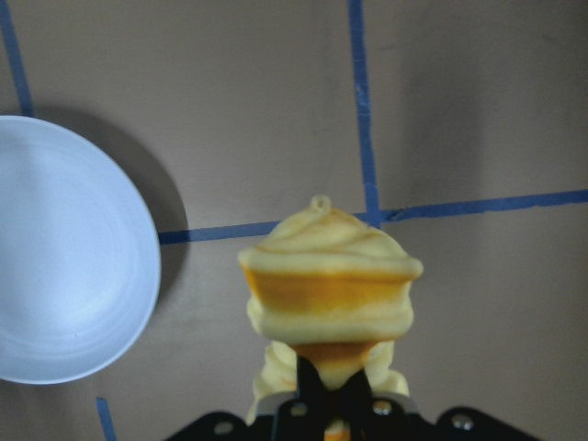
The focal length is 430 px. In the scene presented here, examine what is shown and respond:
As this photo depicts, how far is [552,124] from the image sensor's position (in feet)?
1.006

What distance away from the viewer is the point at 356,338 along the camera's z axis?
137 mm

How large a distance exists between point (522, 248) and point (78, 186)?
341 millimetres

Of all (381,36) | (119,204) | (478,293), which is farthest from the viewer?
(478,293)

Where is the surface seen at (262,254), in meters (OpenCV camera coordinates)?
(-0.011, 0.011, 0.136)

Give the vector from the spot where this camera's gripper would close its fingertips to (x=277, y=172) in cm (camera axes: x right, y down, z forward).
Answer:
(-2.6, -9.4, 15.9)

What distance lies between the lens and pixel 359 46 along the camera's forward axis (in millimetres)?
295

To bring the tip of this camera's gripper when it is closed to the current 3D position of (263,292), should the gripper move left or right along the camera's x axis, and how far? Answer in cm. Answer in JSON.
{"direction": "left", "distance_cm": 2.2}

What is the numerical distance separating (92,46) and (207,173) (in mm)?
117

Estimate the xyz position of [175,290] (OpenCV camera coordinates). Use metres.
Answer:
(-0.097, 0.057, 0.345)

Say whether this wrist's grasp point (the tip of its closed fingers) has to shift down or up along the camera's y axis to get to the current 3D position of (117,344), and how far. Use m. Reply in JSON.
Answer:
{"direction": "down", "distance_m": 0.039}

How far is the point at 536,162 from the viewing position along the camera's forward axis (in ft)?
1.029

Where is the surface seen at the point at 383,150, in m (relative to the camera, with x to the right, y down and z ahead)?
(0.064, -0.052, 0.313)

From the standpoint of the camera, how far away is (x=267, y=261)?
0.441ft

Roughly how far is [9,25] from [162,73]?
0.110m

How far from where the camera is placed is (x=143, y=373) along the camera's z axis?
1.199ft

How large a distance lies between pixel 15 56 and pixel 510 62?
348 millimetres

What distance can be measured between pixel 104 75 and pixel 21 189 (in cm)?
10.8

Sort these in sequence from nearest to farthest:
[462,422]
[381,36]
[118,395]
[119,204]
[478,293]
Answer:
[462,422], [381,36], [119,204], [478,293], [118,395]

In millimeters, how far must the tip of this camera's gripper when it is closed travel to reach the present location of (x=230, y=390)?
236

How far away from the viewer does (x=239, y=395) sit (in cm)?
36.9

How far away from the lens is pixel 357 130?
31.0 centimetres

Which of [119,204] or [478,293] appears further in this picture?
[478,293]

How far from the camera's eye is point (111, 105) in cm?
30.8

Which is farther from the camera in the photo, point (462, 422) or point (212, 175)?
point (212, 175)

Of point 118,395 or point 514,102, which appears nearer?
point 514,102

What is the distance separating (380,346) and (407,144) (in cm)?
20.4
